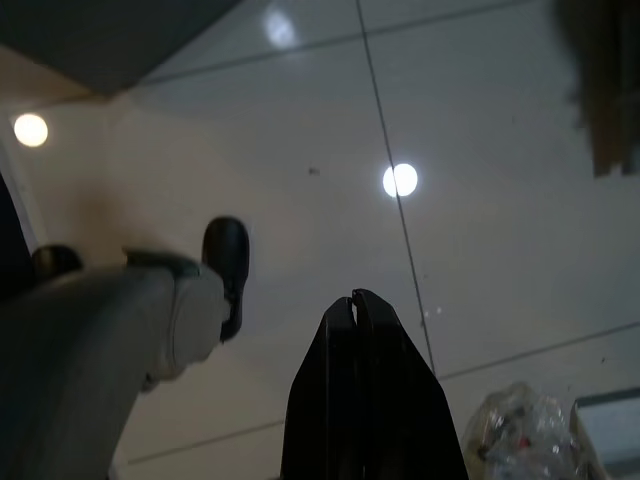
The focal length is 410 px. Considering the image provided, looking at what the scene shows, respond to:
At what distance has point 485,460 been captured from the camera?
687 mm

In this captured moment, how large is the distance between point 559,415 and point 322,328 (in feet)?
2.622

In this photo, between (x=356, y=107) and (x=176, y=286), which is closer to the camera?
(x=176, y=286)

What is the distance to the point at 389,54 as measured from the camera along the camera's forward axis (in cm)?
61.7

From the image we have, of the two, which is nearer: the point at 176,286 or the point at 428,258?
the point at 176,286

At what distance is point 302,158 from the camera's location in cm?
63.7

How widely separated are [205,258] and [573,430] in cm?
70.8

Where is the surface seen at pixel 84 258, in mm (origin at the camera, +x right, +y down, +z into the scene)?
(-371, 42, 621)

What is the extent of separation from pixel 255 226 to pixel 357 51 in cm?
31.5

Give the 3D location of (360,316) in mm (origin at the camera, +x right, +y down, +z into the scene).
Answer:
(9, 19, 91)

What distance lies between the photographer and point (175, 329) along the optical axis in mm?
272

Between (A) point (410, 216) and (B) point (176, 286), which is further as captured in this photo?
(A) point (410, 216)

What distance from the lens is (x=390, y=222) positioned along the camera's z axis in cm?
66.0

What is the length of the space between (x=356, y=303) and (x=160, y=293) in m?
0.187

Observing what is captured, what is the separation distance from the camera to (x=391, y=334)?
8.4cm

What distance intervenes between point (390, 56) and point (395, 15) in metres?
0.059

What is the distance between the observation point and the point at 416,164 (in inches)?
25.59

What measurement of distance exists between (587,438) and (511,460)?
0.137 metres

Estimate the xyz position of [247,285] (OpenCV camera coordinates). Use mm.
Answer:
(-121, 87, 652)

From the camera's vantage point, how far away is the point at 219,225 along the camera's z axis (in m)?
0.622

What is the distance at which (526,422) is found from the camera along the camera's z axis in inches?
27.29
